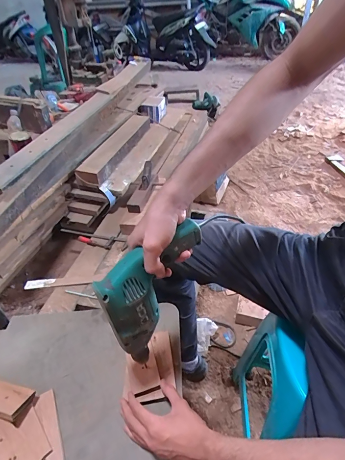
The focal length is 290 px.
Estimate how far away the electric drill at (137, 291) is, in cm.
44.9
